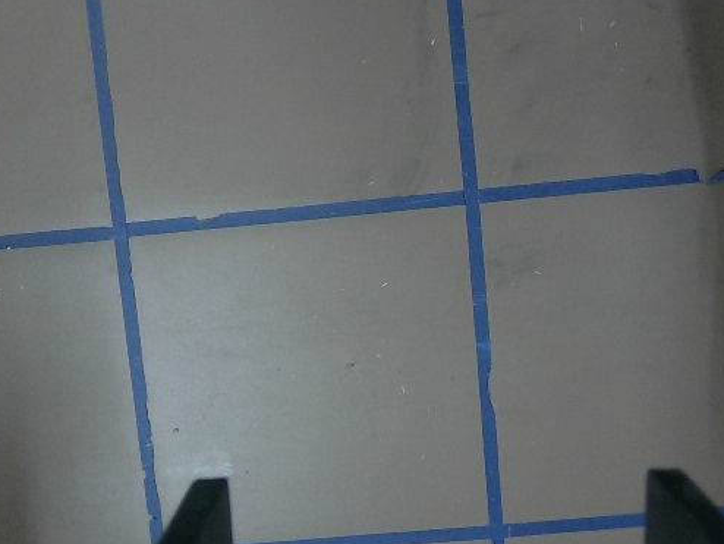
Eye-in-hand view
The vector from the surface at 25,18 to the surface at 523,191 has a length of 357 millimetres.
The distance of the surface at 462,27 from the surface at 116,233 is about 275 millimetres.
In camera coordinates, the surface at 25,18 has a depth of 459 millimetres.
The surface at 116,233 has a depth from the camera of 476 millimetres.
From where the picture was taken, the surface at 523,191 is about 457 millimetres away.
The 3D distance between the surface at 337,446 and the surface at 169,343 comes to 139 millimetres.
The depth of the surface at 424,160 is 458 millimetres.
